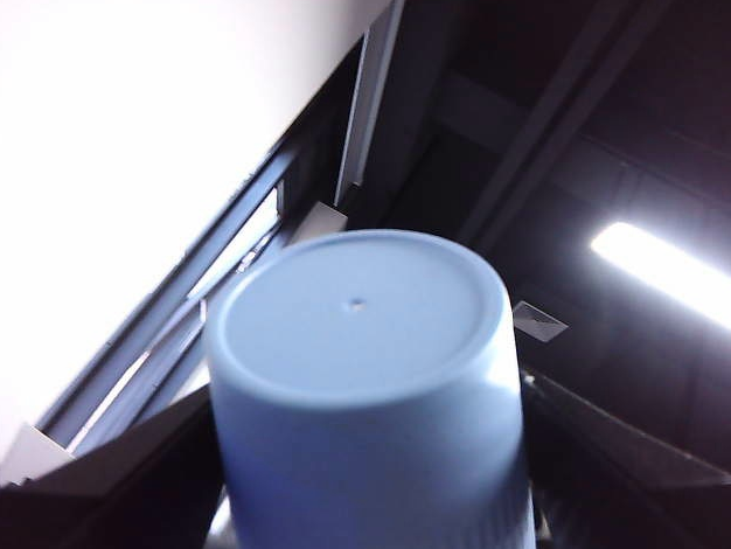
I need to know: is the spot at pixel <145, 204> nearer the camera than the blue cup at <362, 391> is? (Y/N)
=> N
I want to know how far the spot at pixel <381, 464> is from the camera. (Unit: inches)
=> about 3.3 in
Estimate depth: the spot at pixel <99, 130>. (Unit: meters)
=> about 0.973 m
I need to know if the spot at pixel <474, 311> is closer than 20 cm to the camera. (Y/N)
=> Y
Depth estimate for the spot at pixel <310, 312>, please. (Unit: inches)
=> about 3.8 in
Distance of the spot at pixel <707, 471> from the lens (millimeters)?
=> about 81 mm
